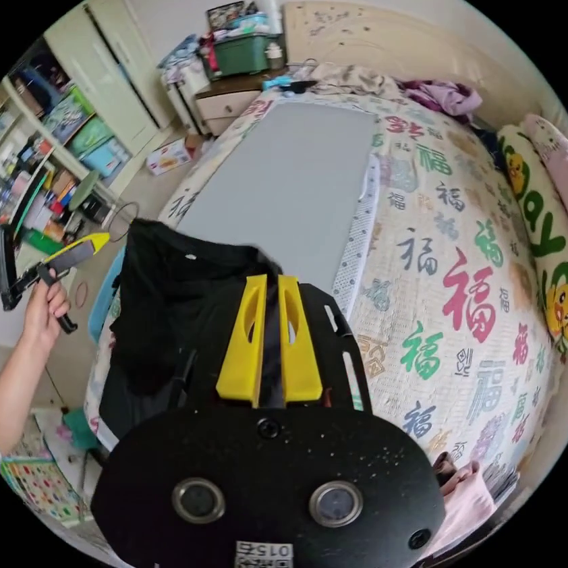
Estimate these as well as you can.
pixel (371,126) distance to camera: 688 mm
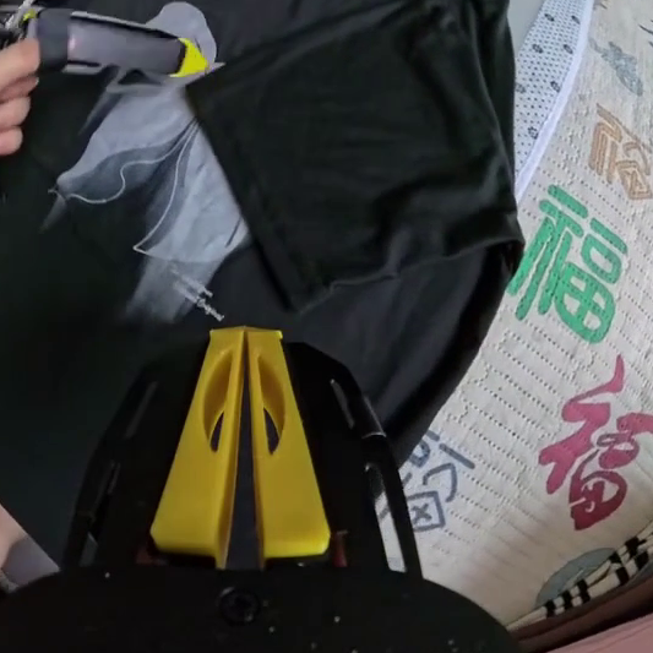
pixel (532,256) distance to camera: 292 mm
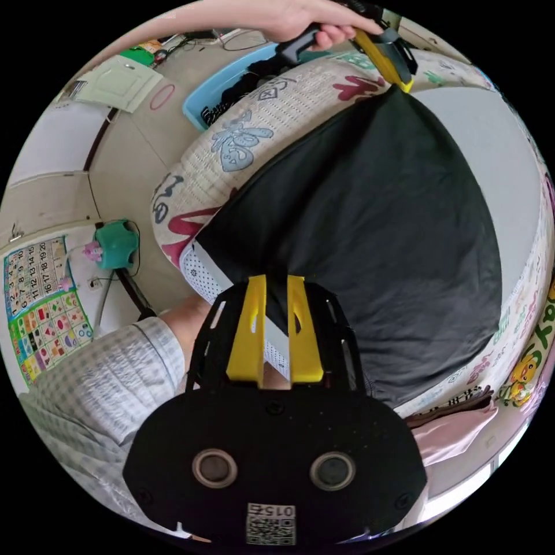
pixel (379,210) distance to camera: 224 mm
